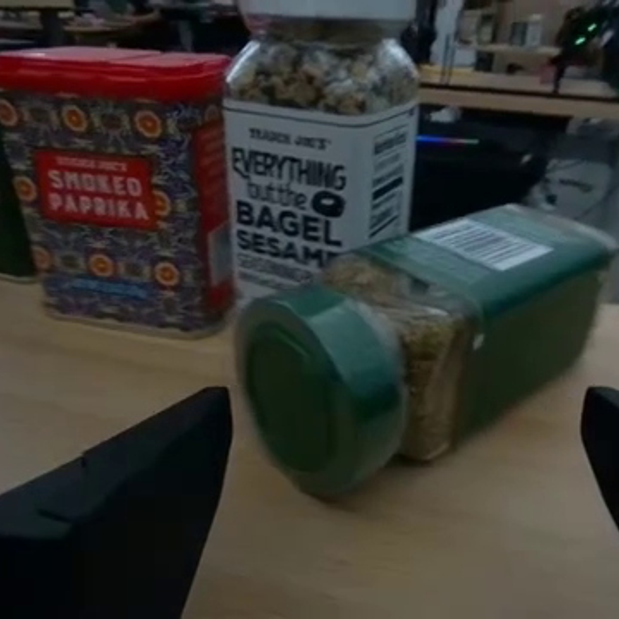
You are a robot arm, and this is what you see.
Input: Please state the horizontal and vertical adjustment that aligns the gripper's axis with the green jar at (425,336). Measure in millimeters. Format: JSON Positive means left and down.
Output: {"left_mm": -5, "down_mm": -9}
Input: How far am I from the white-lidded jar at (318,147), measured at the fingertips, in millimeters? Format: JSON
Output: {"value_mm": 67}
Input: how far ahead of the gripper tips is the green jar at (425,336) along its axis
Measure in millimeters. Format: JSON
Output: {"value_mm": 13}
